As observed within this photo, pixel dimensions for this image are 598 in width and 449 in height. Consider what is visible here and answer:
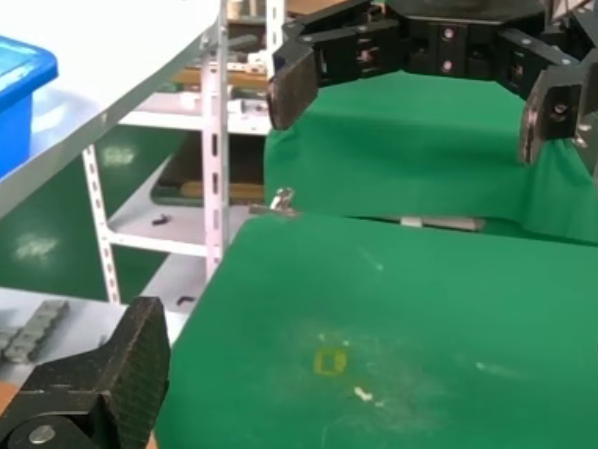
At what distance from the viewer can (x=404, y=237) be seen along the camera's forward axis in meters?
0.90

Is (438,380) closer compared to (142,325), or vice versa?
(142,325)

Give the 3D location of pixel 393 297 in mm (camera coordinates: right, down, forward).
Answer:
(109, 85, 781)

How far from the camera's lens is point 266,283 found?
80.4 centimetres

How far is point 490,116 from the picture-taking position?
52.84 inches

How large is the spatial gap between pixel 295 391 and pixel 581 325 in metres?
0.33

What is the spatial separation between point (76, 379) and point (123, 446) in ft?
0.05

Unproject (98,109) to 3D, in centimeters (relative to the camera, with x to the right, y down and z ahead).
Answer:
(-14.2, -8.1, 50.1)

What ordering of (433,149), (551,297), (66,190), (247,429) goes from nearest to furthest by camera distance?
(247,429) → (551,297) → (433,149) → (66,190)

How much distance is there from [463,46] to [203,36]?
39.2 centimetres

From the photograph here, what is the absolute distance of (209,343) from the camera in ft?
2.32

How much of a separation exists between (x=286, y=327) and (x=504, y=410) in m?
0.24

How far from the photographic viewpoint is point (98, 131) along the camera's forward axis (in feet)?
1.65

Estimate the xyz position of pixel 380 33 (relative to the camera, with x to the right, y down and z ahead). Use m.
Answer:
(0.042, -0.096, 0.350)

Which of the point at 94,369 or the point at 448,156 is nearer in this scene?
the point at 94,369

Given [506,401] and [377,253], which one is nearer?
[506,401]

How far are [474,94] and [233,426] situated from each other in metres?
1.04

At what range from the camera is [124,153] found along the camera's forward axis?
2811mm

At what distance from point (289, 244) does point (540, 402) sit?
375 mm

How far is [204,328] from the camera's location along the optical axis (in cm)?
72.9

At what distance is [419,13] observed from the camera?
0.35 m

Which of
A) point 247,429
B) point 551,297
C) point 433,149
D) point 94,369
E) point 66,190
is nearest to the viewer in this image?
point 94,369

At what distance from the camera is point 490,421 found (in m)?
0.61
